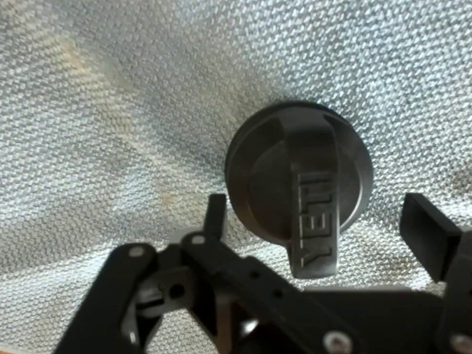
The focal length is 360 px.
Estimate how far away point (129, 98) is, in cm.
21.0
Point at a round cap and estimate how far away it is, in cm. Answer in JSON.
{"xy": [268, 182], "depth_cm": 16.3}
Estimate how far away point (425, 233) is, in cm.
14.1
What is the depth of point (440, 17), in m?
0.20
